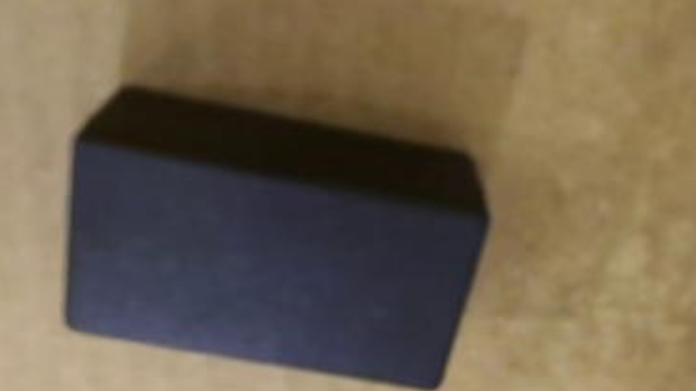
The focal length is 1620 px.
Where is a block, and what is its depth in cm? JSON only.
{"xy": [274, 240], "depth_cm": 13.4}
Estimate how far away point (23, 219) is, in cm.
15.3
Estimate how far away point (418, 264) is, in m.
0.136
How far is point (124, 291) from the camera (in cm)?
13.7
